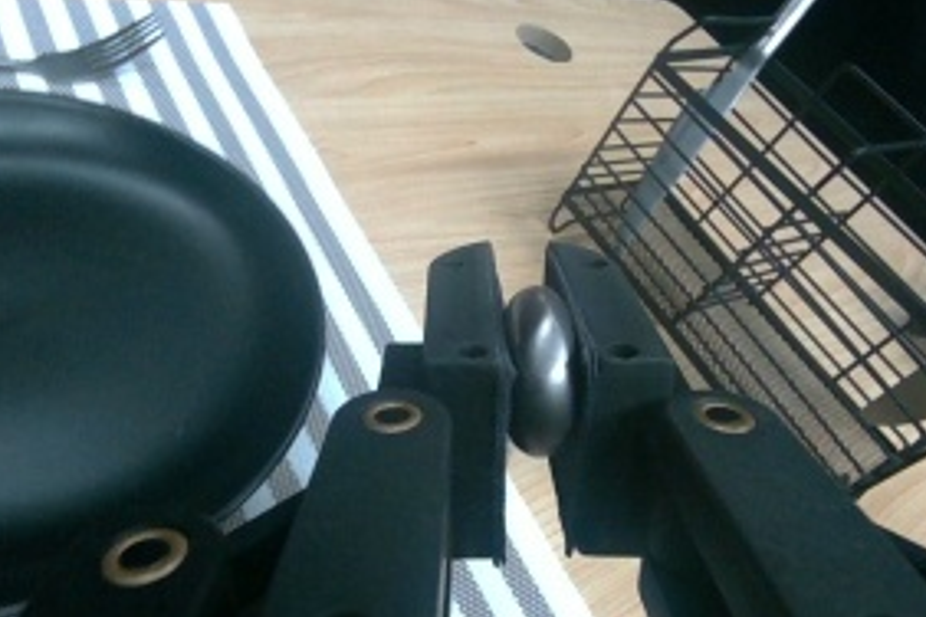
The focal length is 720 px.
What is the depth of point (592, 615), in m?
0.275
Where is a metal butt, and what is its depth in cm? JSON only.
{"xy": [543, 369], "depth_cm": 8.6}
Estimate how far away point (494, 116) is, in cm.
47.4
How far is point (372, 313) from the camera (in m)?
0.329
